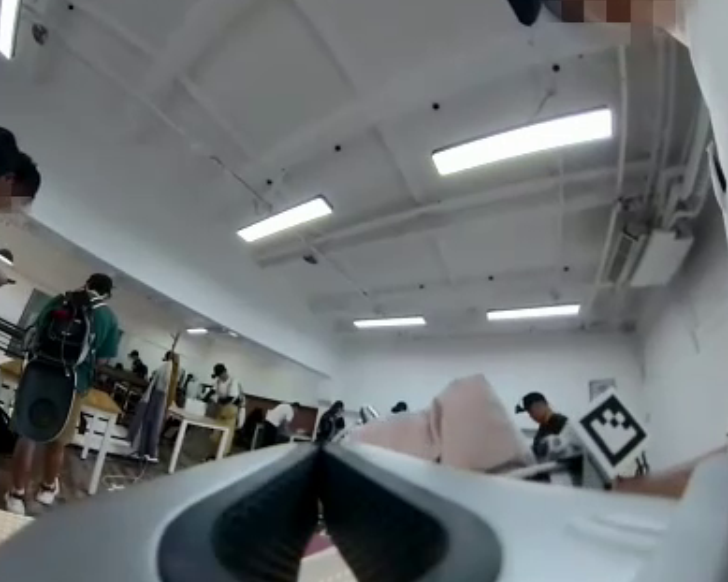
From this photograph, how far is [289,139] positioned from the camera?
265.5cm

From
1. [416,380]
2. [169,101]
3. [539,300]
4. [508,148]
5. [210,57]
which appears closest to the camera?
[508,148]

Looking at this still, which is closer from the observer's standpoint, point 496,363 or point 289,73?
point 289,73

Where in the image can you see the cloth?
(466, 421)

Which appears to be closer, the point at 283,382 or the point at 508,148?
the point at 508,148

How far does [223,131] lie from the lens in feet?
8.574

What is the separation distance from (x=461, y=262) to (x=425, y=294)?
0.905 metres

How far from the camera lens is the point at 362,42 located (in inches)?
71.88

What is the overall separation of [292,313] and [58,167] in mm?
4074

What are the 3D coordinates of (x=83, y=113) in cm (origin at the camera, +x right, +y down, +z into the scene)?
(-332.8, -231.1, 210.4)

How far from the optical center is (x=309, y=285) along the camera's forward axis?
4.838 m

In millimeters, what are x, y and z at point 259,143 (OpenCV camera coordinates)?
(-1083, -1629, 2726)

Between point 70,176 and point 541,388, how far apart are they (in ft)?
23.064

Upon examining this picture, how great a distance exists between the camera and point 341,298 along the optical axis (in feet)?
16.511

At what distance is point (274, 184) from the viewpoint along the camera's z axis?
3138 millimetres

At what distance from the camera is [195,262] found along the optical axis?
11.219 ft

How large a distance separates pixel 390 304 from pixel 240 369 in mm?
3039

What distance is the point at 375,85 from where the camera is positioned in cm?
212.9
